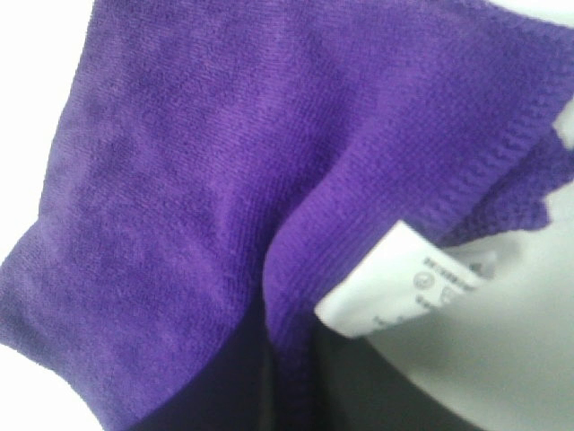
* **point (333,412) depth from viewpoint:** 67 mm
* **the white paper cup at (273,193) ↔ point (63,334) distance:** can't see any white paper cup
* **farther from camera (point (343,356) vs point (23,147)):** point (23,147)
